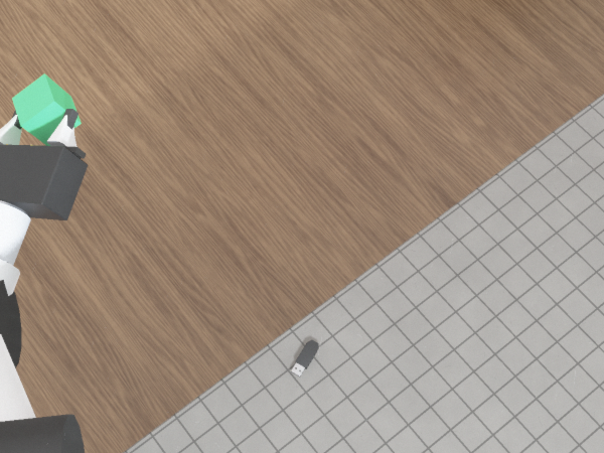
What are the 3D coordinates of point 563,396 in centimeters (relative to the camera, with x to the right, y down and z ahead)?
(29.4, 19.1, 102.3)

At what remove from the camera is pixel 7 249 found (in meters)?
0.848

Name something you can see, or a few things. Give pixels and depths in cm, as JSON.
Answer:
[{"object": "plug", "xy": [305, 357], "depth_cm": 103.2}, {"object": "cube", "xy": [42, 108], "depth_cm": 88.4}]

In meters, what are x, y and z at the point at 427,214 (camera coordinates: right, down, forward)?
(0.274, -0.025, 1.988)

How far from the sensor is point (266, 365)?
3.396 ft

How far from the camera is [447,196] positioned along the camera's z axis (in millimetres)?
2008

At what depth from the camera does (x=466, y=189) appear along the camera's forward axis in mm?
2016

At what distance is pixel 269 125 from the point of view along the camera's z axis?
2086 millimetres

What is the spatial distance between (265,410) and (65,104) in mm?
398

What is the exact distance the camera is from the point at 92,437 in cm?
176.7

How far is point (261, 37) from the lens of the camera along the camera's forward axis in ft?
7.201

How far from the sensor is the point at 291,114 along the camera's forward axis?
6.890 ft
